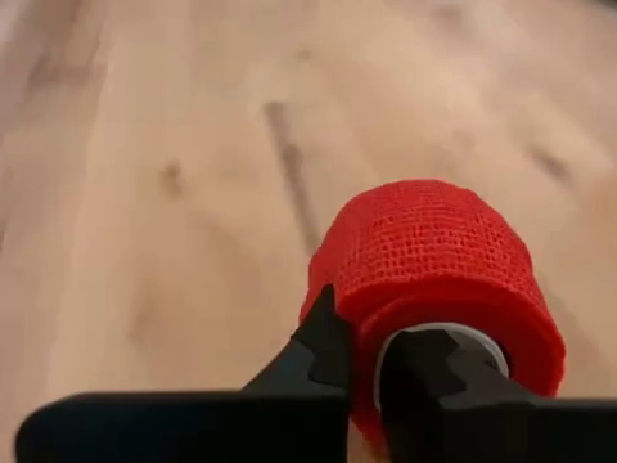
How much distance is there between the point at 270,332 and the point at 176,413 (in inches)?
4.49

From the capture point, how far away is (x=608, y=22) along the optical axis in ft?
1.25

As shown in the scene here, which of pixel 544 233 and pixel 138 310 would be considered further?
pixel 544 233

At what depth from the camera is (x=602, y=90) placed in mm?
284

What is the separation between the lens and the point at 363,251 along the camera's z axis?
94 millimetres

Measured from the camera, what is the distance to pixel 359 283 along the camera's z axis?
0.09 m

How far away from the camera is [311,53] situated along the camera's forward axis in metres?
0.31

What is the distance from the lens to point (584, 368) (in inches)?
5.42

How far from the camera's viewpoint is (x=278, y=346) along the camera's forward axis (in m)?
0.14

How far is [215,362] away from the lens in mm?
139

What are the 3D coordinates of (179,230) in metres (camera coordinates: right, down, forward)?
(-0.056, 0.000, 0.181)

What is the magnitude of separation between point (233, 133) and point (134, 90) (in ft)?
0.27

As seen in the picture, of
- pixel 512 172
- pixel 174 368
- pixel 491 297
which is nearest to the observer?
pixel 491 297

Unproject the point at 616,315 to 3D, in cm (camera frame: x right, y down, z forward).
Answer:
(11.8, 3.2, 15.3)

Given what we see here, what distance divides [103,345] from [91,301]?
0.02 m

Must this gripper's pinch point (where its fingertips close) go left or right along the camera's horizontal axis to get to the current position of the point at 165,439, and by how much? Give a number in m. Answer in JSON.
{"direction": "left", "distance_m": 0.027}

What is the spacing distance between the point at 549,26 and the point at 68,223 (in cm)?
41.7

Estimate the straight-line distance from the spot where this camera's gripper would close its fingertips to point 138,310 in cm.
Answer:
8.9

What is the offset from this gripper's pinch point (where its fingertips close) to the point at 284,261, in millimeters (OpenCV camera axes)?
(-24, -7, 61)

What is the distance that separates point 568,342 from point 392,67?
0.22 meters

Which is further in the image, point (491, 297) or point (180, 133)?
point (180, 133)

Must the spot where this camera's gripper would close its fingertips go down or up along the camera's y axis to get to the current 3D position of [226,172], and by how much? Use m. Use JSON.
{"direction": "up", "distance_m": 0.048}

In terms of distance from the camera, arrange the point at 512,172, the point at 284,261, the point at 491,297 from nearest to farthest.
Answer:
the point at 491,297 < the point at 284,261 < the point at 512,172

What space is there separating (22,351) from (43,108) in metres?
0.17

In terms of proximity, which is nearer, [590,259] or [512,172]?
[590,259]

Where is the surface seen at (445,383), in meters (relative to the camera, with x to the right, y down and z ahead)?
(0.020, 0.023, 0.060)

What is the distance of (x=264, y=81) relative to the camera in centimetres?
27.7
